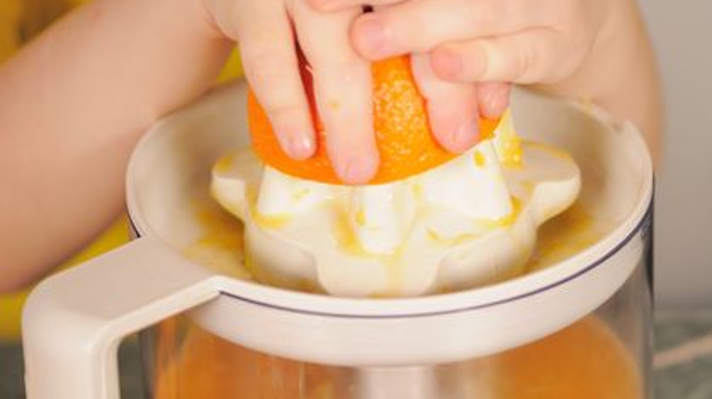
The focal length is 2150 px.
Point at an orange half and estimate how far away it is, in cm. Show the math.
Position in the image: (388, 126)
Edge pixels: (252, 143), (495, 119)
Span in the image = √((495 - 252)² + (143 - 119)²) = 244 px
Physical span ≈ 7.2 cm
Depth = focal length · physical span / span in the image = 2150 · 7.2 / 244 = 63.4 cm
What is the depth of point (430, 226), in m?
0.66
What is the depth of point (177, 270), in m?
0.61
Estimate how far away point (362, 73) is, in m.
0.63
